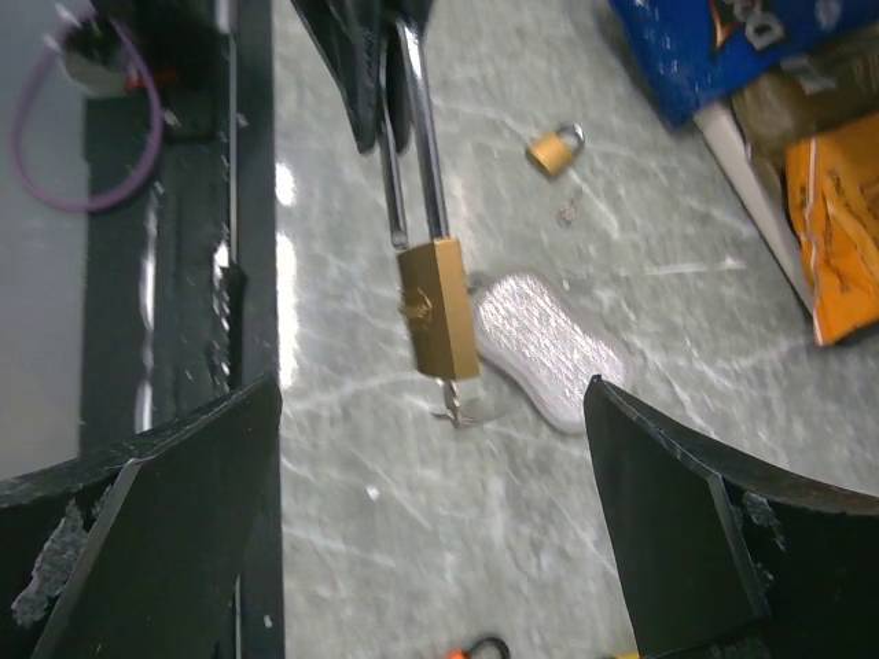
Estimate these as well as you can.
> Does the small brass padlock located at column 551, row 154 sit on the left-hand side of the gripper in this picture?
no
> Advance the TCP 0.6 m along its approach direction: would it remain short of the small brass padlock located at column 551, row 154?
no
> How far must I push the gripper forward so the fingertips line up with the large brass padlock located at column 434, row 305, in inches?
1.5 in
